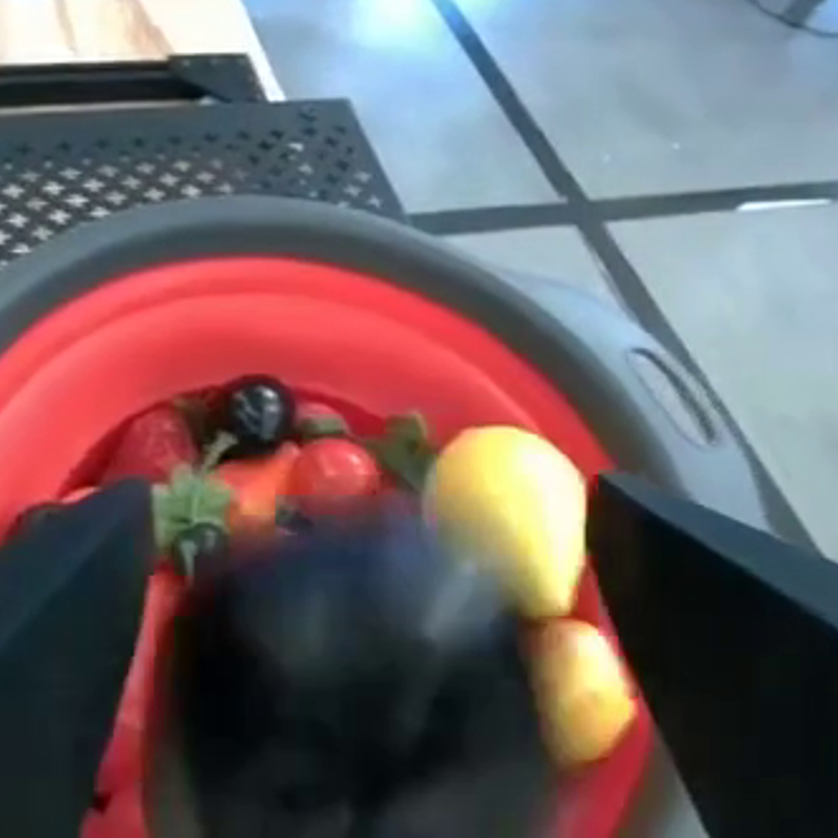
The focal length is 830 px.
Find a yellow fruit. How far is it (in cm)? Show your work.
Location: (586, 695)
Edge pixels: (571, 623), (599, 759)
Apparent size = sqrt((599 - 571)^2 + (759 - 623)^2) = 139 px
Physical size ≈ 3.0 cm
Depth = focal length * physical size / apparent size = 830 * 3.0 / 139 = 17.9 cm
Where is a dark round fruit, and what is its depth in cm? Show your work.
Location: (256, 407)
Edge pixels: (210, 417), (294, 417)
Apparent size = 294 - 210 = 84 px
Physical size ≈ 2.4 cm
Depth = focal length * physical size / apparent size = 830 * 2.4 / 84 = 23.7 cm
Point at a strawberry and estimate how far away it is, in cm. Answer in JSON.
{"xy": [155, 448], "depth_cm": 23.6}
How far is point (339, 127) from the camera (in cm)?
39.2
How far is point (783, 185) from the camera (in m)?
2.188
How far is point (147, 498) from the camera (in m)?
0.104
